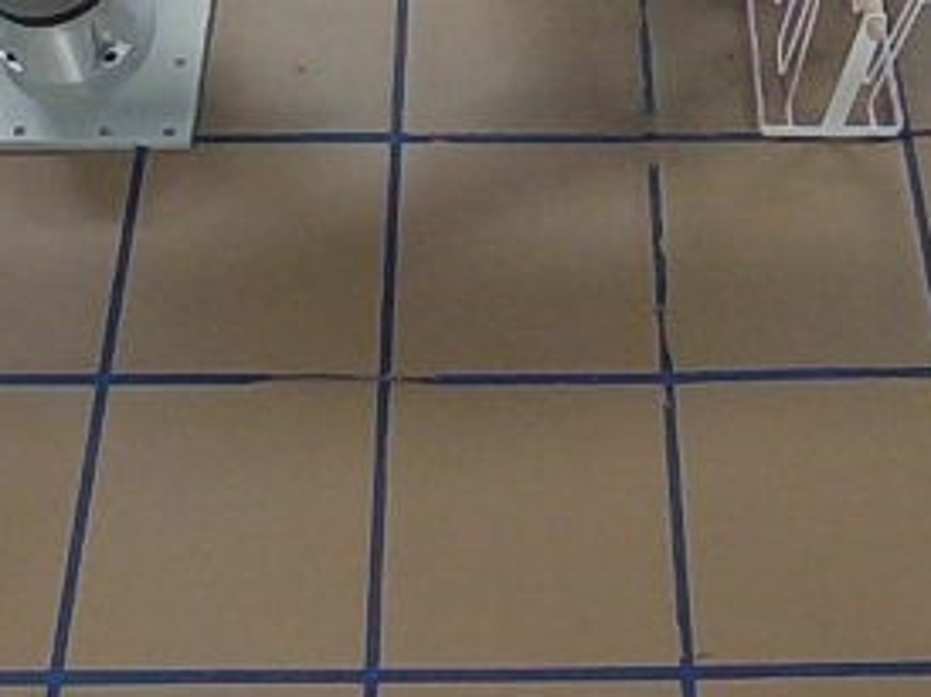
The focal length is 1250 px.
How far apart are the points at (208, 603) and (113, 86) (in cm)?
49.5
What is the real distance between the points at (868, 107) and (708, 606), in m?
0.49
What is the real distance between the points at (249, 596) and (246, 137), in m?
0.42
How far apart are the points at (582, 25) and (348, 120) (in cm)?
25.2
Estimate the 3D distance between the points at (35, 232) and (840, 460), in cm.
73.3
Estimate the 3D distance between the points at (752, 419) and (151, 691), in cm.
51.6
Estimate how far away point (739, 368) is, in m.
1.06
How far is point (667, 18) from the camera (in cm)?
125.3
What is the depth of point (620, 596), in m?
0.97
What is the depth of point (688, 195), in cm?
114.9
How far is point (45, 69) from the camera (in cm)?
117.2
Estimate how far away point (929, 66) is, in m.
1.22
